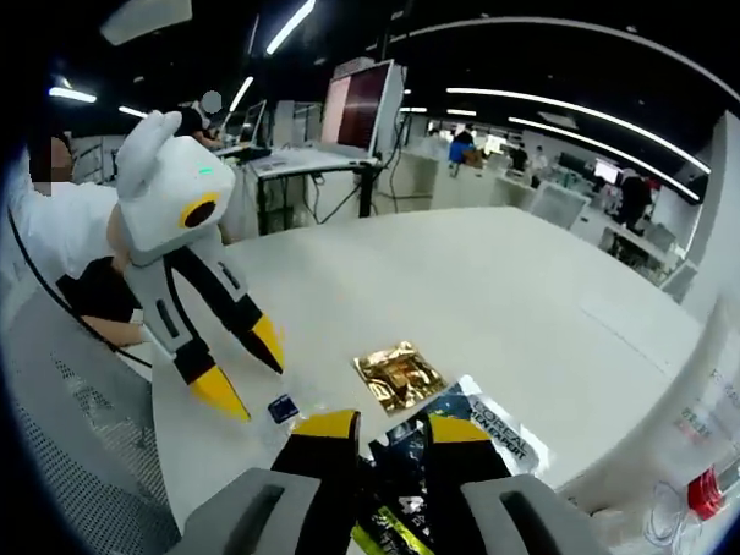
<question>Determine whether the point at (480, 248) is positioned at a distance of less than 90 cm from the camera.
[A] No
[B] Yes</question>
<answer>[B] Yes</answer>
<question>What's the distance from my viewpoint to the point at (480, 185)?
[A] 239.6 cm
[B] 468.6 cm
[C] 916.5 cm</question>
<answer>[A] 239.6 cm</answer>
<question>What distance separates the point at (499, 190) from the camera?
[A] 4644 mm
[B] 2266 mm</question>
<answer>[B] 2266 mm</answer>
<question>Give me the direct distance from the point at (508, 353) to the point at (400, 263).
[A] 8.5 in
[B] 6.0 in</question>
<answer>[A] 8.5 in</answer>
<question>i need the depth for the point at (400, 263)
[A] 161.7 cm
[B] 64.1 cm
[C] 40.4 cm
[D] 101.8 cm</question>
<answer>[C] 40.4 cm</answer>
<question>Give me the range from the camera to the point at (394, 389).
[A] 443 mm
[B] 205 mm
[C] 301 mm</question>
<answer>[B] 205 mm</answer>
